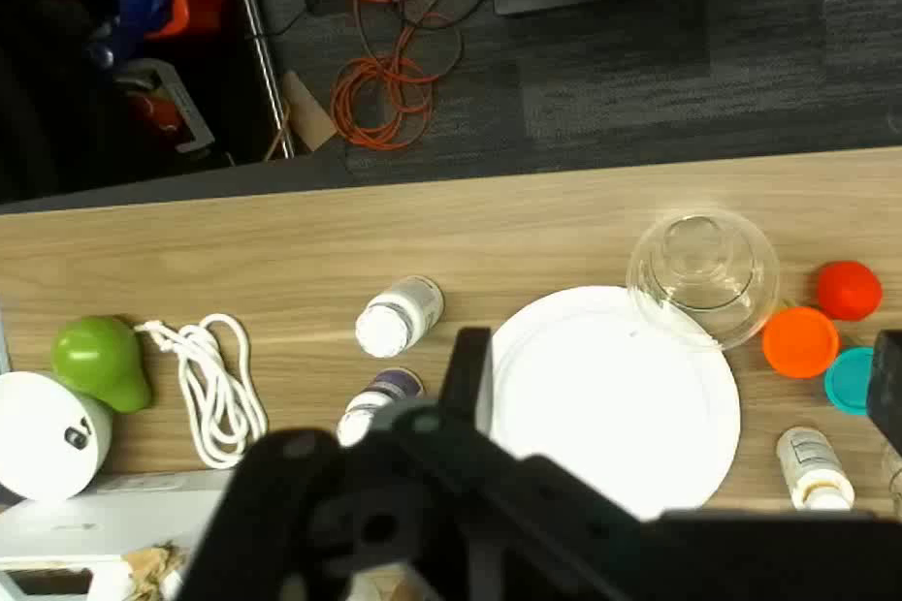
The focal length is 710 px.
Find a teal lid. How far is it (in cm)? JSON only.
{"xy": [846, 379], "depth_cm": 51.0}
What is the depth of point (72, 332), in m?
0.601
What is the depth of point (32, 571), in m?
0.560
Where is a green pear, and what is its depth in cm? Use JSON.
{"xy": [100, 361], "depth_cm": 60.1}
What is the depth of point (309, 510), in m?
0.095
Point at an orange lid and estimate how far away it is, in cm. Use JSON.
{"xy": [801, 341], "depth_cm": 50.7}
